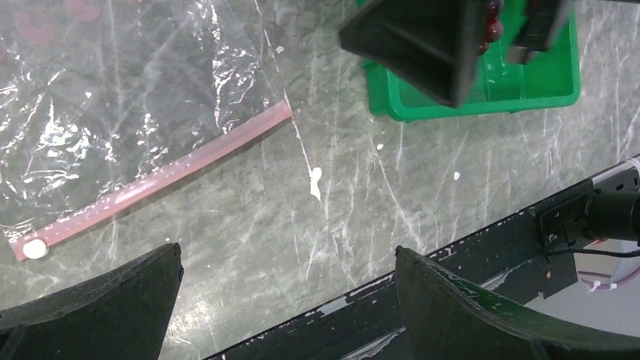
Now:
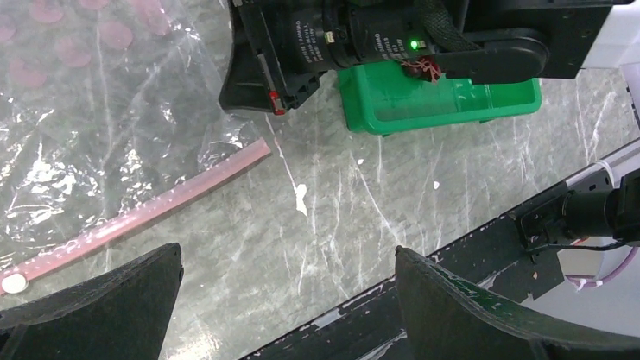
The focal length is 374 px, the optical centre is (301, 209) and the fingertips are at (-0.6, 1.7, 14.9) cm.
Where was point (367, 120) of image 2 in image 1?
[391, 103]
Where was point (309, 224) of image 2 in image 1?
[322, 209]
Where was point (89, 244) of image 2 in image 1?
[107, 210]
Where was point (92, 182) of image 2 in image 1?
[107, 146]
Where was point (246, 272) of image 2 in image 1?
[254, 255]
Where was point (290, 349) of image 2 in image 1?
[294, 334]
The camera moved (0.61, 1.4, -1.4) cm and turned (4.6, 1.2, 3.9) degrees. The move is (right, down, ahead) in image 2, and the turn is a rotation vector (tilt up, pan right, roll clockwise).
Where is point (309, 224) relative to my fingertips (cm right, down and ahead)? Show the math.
In image 1: (322, 209)
Lens distortion: small
With the camera's turn undone = (322, 209) rotated by (-4.6, -1.2, -3.9) degrees = (315, 238)
Disparity in y = 238 - 224 = 14 px
Pixels from centre = 238 - 209 = 29 px
Depth = (focal length × move down - pixels from centre × move ahead) / disparity = (374 × 1.4 - 29 × (-1.4)) / 14 = (523.6 - (-40.6)) / 14 = 564.2 / 14 = 40.3 cm
Right of the camera = (x - centre x) × depth / focal length = (309 - 301) × 40.3 / 374 = 0.9 cm
Down from the camera = (y - centre y) × depth / focal length = (224 - 209) × 40.3 / 374 = 1.6 cm
From the fingertips = (right, down, depth) - fingertips = (0.9, 1.6, 40.3) - (-0.6, 1.7, 14.9) = (1.5, -0.1, 25.4) cm
Between the fingers? no
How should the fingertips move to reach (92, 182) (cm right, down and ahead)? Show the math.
In image 1: (107, 146)
Lens distortion: small
With the camera's turn undone = (107, 146) rotated by (-4.6, -1.2, -3.9) degrees = (96, 190)
Disparity in y = 190 - 182 = 8 px, too small to triangulate
Depth ≈ 32.7 cm
Right of the camera = (x - centre x) × depth / focal length = (92 - 301) × 32.7 / 374 = -18.3 cm
Down from the camera = (y - centre y) × depth / focal length = (182 - 209) × 32.7 / 374 = -2.4 cm
From the fingertips = (right, down, depth) - fingertips = (-18.3, -2.4, 32.7) - (-0.6, 1.7, 14.9) = (-17.7, -4.1, 17.8) cm
Between the fingers? no
